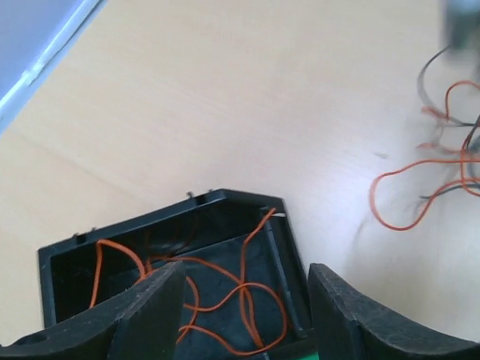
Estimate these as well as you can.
Prompt: I need the approach-axis distance from the fingertips to the black plastic bin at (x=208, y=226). Roughly is fine.
Response: It's 0.10m.

Prompt: In which direction and by how much should the end effector translate sideways to align with the black plastic bin? Roughly is fine.
Response: About 0.03m left, I think.

